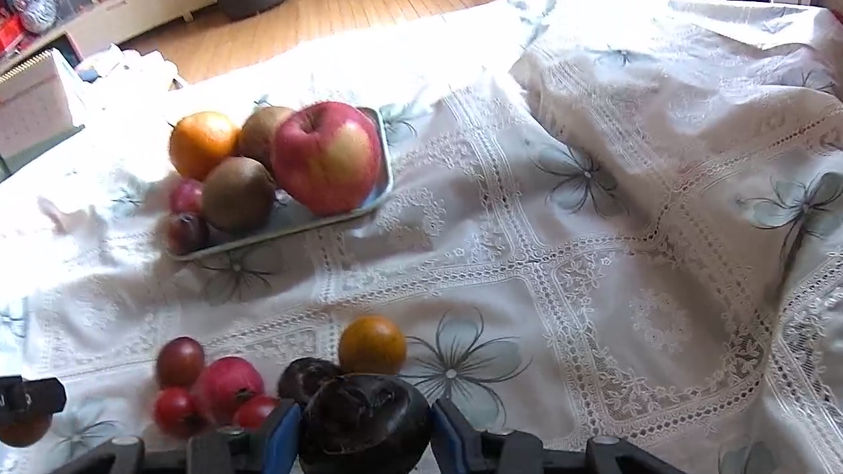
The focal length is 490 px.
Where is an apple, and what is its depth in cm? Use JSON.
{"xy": [328, 145], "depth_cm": 29.3}
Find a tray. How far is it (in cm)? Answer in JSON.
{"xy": [291, 218], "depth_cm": 35.3}
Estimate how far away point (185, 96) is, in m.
0.602
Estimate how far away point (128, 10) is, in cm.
217.8
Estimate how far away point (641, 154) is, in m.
0.287
